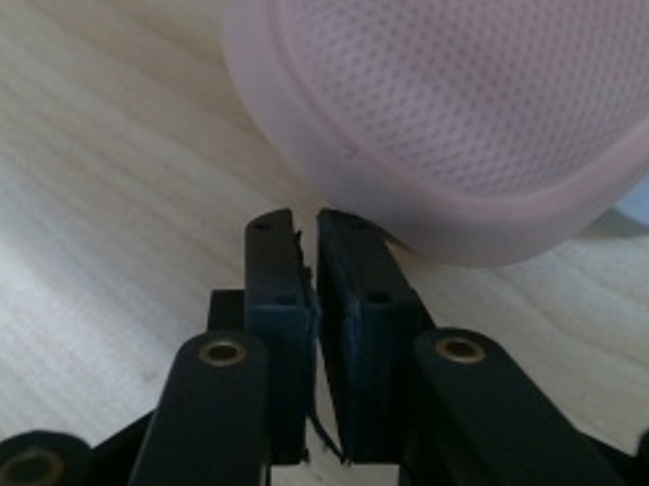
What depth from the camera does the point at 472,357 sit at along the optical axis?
0.071 meters

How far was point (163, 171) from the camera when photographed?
131mm

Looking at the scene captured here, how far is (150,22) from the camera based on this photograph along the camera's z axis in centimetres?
13.3

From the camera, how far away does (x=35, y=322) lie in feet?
0.411

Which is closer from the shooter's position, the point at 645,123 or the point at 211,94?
the point at 645,123

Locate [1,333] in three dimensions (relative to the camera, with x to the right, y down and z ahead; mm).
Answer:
(-73, 21, 124)

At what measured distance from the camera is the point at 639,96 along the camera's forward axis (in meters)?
0.097

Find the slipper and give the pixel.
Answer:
[517,67]

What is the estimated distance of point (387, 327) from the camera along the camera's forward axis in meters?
0.074

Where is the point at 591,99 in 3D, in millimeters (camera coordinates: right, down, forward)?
(43, -23, 97)

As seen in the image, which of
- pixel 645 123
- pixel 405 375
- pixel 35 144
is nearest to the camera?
pixel 405 375

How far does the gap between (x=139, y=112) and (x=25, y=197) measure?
0.033m

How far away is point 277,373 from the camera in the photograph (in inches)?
2.89

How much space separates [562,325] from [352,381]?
85mm

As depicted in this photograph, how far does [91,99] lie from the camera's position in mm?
130

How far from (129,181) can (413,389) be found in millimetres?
87

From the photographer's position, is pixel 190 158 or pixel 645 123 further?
pixel 190 158

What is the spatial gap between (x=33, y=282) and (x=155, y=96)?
0.052 m
